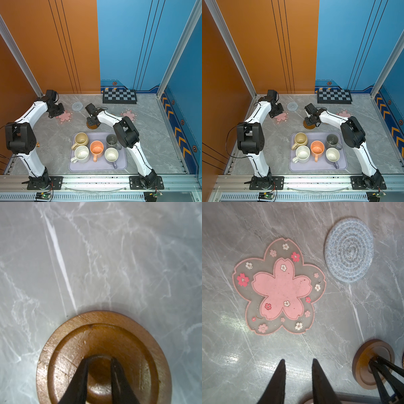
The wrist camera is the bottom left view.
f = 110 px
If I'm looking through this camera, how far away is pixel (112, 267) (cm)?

Somewhere near 10.2 cm.

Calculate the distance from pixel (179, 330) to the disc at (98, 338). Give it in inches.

About 2.8 in, straight-line.

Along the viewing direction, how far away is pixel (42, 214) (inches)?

Depth: 4.2 in.

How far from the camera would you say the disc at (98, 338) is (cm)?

I'd estimate 9.6 cm.

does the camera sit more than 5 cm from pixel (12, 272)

yes

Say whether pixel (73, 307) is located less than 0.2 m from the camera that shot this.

yes

